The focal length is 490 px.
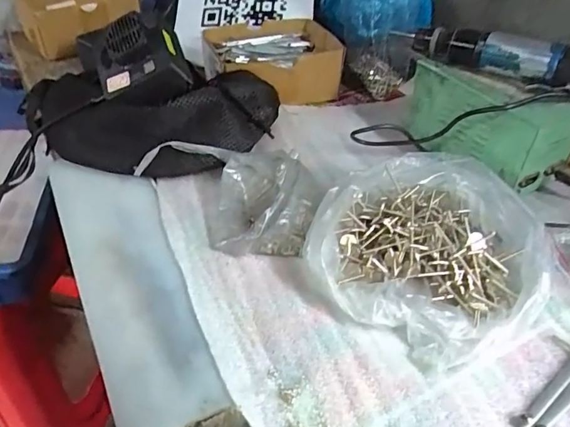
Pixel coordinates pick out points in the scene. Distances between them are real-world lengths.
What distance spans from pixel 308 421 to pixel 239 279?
0.438 ft

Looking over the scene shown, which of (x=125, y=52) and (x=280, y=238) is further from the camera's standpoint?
(x=125, y=52)

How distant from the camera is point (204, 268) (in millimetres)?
415

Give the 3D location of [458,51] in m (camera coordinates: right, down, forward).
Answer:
(0.185, -0.174, 0.524)

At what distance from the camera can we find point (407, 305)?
363mm

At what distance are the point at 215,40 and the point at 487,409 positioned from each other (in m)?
0.56

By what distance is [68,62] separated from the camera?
69.7cm

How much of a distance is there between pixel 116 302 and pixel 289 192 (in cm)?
17.1

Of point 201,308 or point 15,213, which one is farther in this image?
point 15,213

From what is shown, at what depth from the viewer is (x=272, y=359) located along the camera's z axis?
35.2 cm

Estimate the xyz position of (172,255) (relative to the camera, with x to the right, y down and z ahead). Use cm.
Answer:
(-9.7, 3.6, 42.0)

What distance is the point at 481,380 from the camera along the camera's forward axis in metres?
0.35

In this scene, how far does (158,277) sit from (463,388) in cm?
24.6

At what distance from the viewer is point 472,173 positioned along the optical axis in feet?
1.46

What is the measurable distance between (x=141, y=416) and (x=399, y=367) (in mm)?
180

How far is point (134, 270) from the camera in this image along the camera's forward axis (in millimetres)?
408

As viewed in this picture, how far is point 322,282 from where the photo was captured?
38.3 centimetres

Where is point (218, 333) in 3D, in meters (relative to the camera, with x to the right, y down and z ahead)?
(-0.050, 0.089, 0.364)

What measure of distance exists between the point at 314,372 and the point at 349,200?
14.6 centimetres

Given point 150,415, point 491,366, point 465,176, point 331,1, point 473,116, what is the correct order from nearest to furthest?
point 150,415 → point 491,366 → point 465,176 → point 473,116 → point 331,1

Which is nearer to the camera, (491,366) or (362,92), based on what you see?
(491,366)

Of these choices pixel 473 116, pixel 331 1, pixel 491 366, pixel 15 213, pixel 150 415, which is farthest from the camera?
pixel 331 1

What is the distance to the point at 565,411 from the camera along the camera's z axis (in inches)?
12.98
